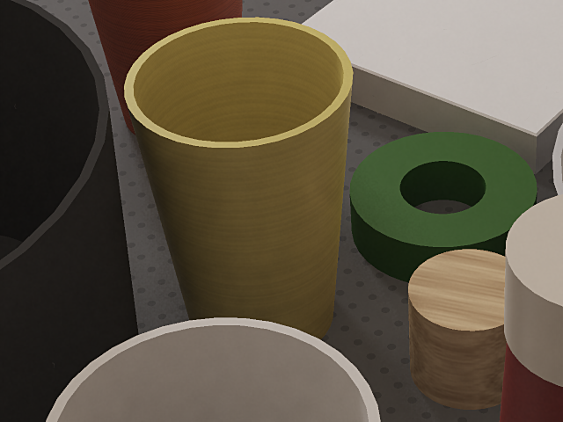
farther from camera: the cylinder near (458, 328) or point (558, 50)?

point (558, 50)

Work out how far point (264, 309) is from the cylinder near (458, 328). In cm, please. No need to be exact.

7

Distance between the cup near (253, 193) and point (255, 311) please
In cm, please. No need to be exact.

6

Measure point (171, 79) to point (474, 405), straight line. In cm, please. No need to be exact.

15

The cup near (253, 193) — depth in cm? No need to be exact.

52

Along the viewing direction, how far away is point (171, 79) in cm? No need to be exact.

56

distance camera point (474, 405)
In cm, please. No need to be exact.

55

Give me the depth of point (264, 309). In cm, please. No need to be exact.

56

